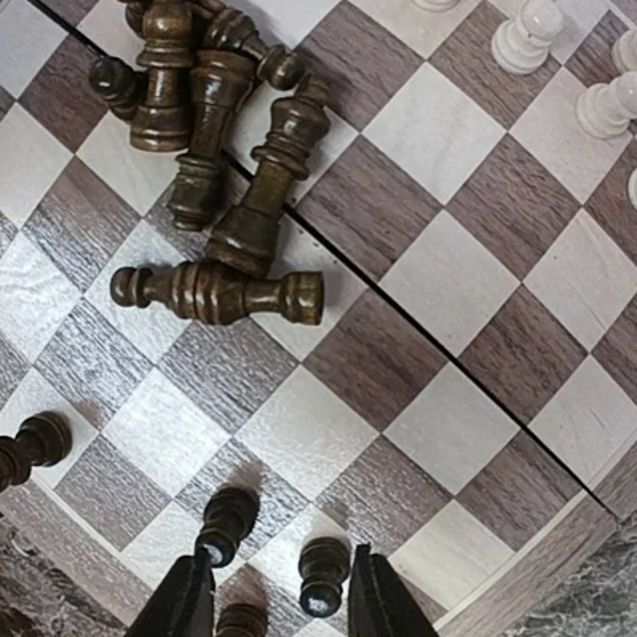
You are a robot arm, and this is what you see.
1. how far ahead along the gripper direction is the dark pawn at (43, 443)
Roughly 0.06 m.
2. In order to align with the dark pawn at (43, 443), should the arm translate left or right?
Left, judging by the image.
